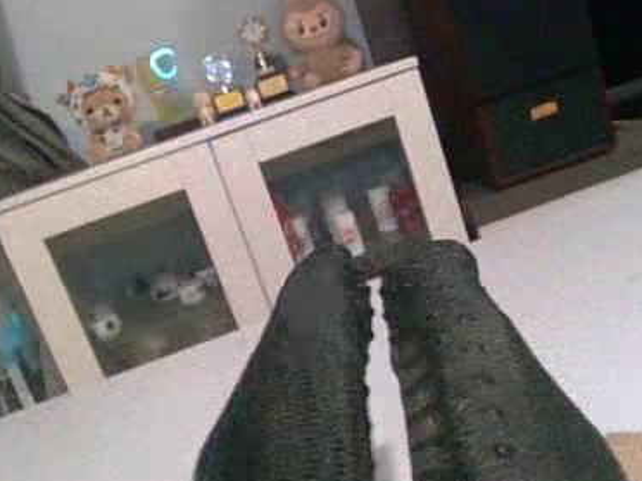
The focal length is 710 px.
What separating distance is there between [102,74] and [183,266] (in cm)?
40.0

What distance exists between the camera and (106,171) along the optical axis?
1052 mm

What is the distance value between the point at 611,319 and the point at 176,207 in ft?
2.521

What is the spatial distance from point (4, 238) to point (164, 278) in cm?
24.4

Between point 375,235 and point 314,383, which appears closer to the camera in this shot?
point 314,383

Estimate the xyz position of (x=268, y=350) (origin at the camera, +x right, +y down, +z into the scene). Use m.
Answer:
(-0.006, 0.012, 0.076)

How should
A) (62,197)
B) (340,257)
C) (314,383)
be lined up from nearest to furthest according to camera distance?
1. (314,383)
2. (340,257)
3. (62,197)

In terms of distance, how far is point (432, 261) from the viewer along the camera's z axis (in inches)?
3.48

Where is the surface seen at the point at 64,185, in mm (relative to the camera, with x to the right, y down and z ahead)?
(-385, -83, 1046)

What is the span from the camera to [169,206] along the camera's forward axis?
3.544ft

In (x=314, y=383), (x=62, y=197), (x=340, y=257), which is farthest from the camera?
(x=62, y=197)

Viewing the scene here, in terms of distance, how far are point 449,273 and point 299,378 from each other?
2.5 cm

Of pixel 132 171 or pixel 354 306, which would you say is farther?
pixel 132 171

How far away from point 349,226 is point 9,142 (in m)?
0.662

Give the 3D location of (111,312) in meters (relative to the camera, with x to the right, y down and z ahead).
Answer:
(-0.333, 0.115, 1.109)

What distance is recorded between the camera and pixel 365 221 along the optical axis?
1.161 m

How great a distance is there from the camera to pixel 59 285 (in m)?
1.067

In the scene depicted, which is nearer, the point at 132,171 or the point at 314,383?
the point at 314,383

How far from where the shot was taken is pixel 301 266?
0.305ft

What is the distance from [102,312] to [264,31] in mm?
600

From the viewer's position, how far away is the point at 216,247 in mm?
1094

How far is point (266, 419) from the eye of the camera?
66mm

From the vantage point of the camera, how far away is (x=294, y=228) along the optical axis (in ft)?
3.745
